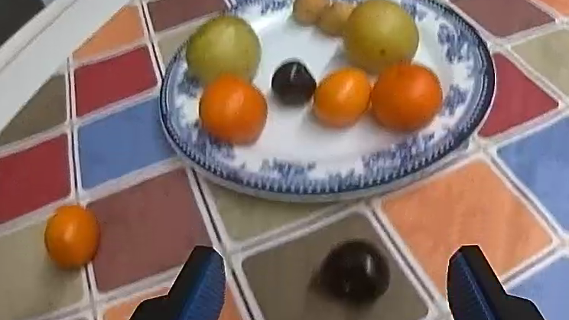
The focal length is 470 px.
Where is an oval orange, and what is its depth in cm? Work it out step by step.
Position in the image: (407, 93)
Edge pixels: (372, 97), (443, 97)
Size in pixels = 443 − 372 = 71 px
Physical size ≈ 3.9 cm
Distance from the camera = focal length × physical size ÷ size in pixels = 470 × 3.9 ÷ 71 = 25.8 cm
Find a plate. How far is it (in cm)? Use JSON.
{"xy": [297, 158], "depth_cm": 25.8}
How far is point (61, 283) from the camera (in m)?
0.215
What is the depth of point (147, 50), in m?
0.359
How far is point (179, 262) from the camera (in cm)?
22.3
